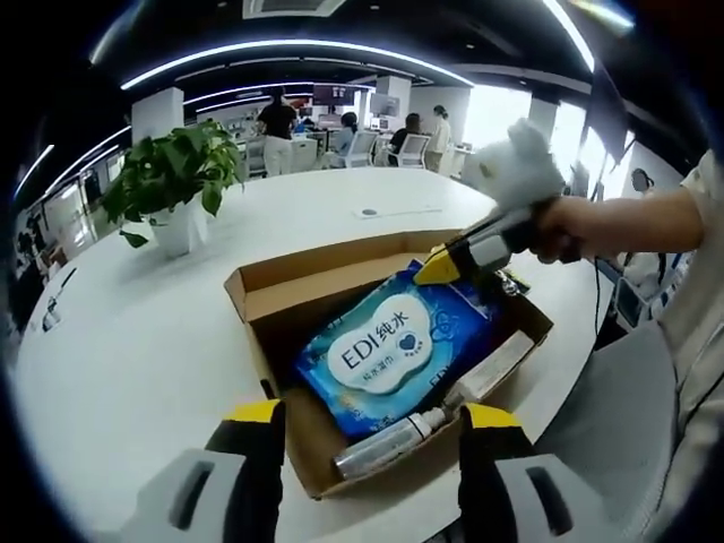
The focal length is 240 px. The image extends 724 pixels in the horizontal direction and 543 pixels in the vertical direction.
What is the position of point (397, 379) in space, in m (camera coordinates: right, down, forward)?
(0.022, 0.075, 0.204)

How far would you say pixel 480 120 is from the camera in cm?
361.3

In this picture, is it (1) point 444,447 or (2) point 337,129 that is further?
(2) point 337,129

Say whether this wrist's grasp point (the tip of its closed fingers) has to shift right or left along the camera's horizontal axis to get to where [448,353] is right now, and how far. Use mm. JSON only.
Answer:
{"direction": "right", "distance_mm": 71}

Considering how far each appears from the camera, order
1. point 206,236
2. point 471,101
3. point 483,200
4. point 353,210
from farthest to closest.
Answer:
point 471,101, point 483,200, point 353,210, point 206,236

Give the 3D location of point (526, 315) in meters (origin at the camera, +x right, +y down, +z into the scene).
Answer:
(0.189, 0.024, 0.250)

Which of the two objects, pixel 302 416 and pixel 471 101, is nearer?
pixel 302 416

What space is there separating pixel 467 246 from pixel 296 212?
525 mm

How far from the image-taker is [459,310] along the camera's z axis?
0.223 m

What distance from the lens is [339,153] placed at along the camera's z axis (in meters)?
2.425

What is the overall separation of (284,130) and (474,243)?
2817 mm

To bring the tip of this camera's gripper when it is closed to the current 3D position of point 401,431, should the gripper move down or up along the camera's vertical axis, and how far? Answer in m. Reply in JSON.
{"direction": "down", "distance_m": 0.070}

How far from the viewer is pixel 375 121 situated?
2.994 m

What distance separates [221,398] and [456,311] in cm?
27.4

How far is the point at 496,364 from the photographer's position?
206 mm

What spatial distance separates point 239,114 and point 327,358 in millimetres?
6664

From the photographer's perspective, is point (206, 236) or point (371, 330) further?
point (206, 236)

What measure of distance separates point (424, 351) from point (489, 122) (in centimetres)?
539.9

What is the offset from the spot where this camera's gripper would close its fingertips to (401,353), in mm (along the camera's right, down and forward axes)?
(27, 2, 86)

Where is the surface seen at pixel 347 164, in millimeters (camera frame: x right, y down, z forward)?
(-289, -1484, 2398)

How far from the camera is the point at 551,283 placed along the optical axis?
0.456 metres

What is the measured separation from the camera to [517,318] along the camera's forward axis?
0.861ft

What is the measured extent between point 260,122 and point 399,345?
2903mm

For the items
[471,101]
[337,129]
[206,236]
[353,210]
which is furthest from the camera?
[471,101]

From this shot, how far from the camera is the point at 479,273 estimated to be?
20.3 centimetres

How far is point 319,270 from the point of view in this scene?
1.200 ft

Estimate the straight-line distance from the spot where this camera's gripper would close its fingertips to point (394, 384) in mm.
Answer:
86
